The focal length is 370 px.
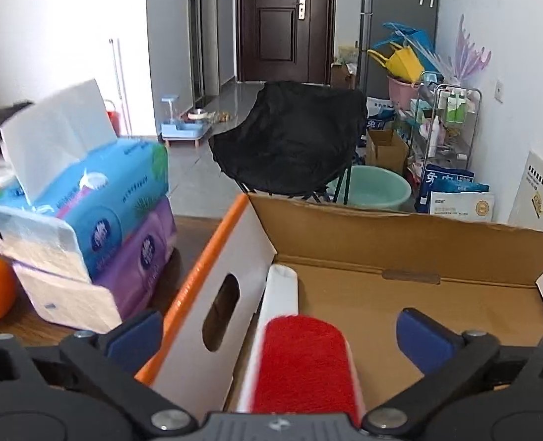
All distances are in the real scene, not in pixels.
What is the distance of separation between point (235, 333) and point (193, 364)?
0.060 m

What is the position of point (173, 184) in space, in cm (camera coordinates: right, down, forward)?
(-58.2, -21.4, 215.6)

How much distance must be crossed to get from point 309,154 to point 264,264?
1.171 m

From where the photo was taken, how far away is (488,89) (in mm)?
1502

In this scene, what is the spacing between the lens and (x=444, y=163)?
1.754 m

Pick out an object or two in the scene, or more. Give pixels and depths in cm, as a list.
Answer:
- lint brush [305, 366]: 17.2 cm
- black folding chair [292, 138]: 154.3 cm

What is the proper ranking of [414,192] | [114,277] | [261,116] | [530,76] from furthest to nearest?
[414,192] > [261,116] > [530,76] > [114,277]

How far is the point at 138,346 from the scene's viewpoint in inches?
4.43

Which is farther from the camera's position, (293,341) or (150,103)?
(150,103)

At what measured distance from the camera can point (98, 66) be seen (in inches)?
92.24

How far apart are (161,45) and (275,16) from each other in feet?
6.829

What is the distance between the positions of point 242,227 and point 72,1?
9.147ft

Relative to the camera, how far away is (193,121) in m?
2.777

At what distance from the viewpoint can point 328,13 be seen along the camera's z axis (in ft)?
12.673

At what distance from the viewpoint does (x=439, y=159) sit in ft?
5.781

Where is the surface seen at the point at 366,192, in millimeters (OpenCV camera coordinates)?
(472, -140, 1812)

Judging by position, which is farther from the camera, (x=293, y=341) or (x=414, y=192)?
(x=414, y=192)

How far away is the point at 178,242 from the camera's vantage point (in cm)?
39.3
